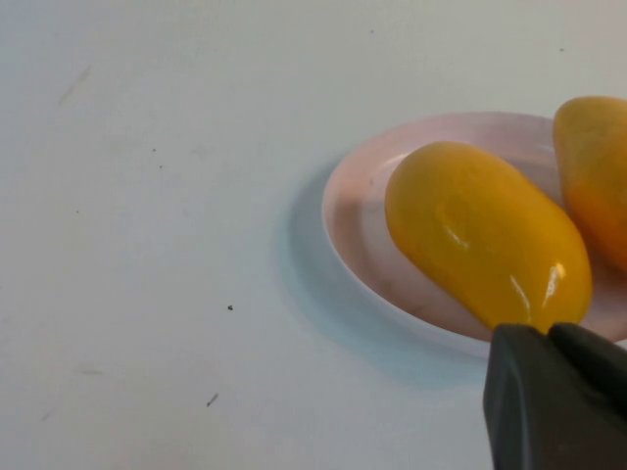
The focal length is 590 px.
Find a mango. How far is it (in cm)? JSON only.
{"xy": [477, 227], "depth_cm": 24.4}
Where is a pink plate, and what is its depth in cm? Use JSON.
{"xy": [402, 291], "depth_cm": 29.1}
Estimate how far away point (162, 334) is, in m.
0.28
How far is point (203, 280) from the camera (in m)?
0.31
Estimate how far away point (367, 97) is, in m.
0.43
